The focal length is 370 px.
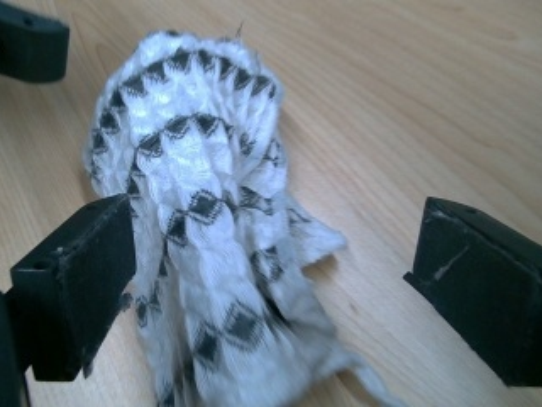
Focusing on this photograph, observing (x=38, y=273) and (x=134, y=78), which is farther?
(x=134, y=78)

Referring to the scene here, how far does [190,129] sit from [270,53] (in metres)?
0.14

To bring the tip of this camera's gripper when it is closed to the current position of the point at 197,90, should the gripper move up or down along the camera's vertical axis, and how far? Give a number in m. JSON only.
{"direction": "up", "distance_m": 0.049}

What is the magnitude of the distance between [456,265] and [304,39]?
0.651 feet

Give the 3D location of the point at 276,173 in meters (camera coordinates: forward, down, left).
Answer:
(0.142, -0.011, -0.002)

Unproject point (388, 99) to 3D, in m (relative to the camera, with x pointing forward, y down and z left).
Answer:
(0.211, -0.058, -0.065)

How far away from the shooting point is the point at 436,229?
0.299 feet

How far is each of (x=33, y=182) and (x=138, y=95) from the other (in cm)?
8.5

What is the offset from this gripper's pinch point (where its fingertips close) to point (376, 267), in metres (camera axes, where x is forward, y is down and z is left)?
(0.041, 0.017, -0.043)

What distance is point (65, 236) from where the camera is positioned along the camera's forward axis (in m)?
0.07

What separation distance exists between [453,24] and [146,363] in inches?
10.73

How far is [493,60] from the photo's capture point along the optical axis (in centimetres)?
23.2

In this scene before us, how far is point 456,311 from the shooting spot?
0.09 metres

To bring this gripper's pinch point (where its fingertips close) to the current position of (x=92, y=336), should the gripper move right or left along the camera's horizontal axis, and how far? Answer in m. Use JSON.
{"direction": "left", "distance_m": 0.036}

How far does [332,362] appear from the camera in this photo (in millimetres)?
125

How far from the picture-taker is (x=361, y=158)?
0.19 meters

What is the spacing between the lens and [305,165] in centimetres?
18.3

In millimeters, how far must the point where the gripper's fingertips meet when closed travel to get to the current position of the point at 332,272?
50

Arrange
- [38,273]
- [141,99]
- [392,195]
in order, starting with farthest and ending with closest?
[392,195] > [141,99] > [38,273]

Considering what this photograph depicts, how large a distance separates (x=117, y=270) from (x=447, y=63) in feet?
0.74

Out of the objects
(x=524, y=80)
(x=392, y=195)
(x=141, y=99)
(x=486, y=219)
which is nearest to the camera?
(x=486, y=219)

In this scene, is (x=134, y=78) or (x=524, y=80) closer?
(x=134, y=78)

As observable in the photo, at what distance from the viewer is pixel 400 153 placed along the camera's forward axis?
189 mm

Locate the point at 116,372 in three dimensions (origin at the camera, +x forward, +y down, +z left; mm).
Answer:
(127, 61, 56)

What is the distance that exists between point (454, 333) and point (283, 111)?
0.13 m

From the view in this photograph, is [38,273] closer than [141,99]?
Yes

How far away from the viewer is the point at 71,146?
0.19 meters
